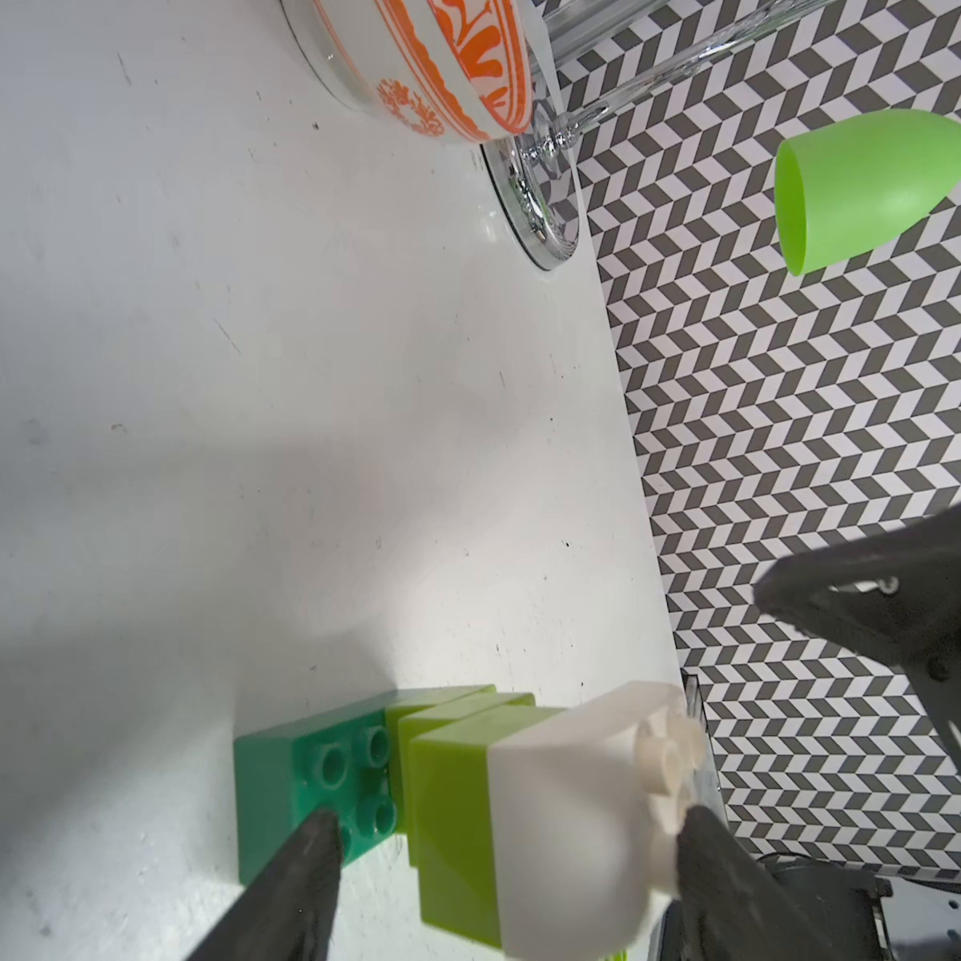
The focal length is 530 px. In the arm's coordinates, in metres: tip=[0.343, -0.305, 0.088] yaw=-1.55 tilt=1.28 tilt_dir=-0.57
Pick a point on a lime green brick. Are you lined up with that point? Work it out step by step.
Lime green brick: pixel (448, 755)
Where the gripper would land, going straight down: (262, 816)
Gap right in the image ≈ 0.009 m
Gap up in the image ≈ 0.011 m
Image right, in the arm's axes = (cos(yaw), sin(yaw)) = (cos(-1.55), sin(-1.55)) = (0.021, -1.000)
Image up, in the arm's axes = (-sin(yaw), cos(yaw)) = (1.000, 0.021)
Move = gap right · image right + gap up · image up = 0.009 · (0.021, -1.000) + 0.011 · (1.000, 0.021) = (0.011, -0.009) m
Target = tip + move = (0.343, -0.305) + (0.011, -0.009) = (0.354, -0.314) m
Distance to move = √(0.011² + (-0.009)²) = 0.014 m
Lined up (within 0.02 m)? 0.014 < 0.02, so yes
